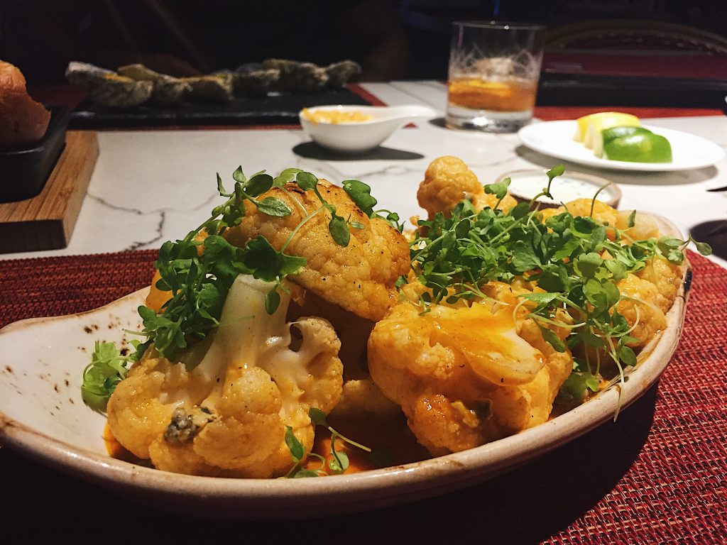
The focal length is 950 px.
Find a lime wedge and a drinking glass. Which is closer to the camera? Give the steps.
Lime wedge: at (639, 148), depth: about 73.7 cm
Drinking glass: at (493, 74), depth: about 85.6 cm
Comparison: 73.7 < 85.6
Answer: lime wedge
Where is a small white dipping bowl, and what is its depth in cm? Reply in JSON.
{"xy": [361, 128], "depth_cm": 76.1}
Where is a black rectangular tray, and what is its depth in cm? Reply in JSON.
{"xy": [212, 112], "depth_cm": 87.1}
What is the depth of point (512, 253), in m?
0.468
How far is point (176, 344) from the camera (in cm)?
42.8
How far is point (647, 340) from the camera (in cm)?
46.2
